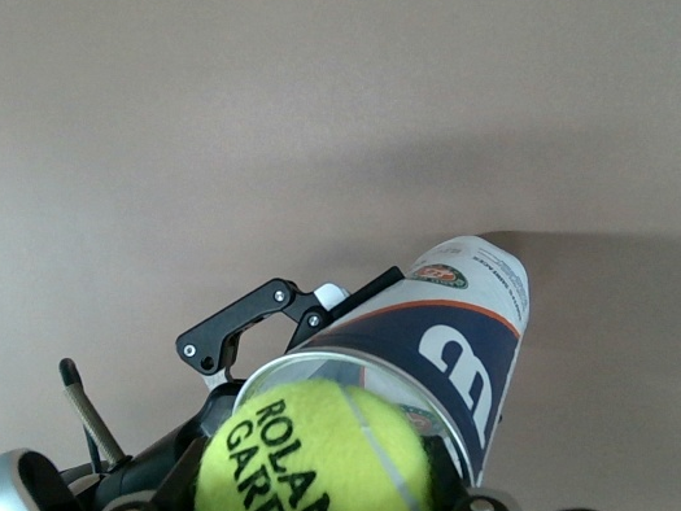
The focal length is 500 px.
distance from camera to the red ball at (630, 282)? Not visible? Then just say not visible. not visible
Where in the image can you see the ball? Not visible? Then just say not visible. (310, 492)
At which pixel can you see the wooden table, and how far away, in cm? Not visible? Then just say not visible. not visible
